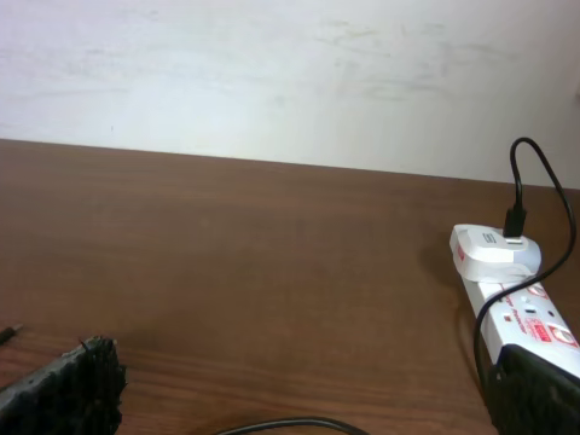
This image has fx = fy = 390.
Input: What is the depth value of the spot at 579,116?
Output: Measured from the camera, the spot at 579,116 is 541mm away.
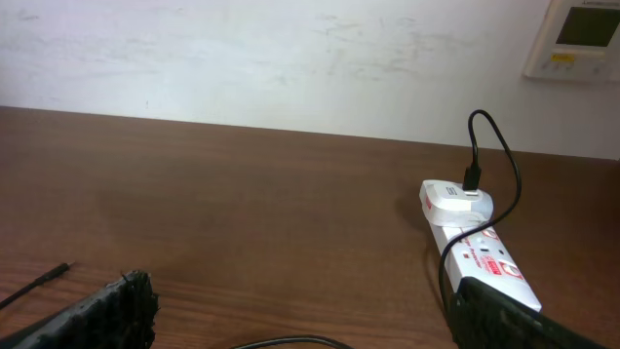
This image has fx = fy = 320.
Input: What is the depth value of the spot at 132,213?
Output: Measured from the camera, the spot at 132,213 is 378mm away.
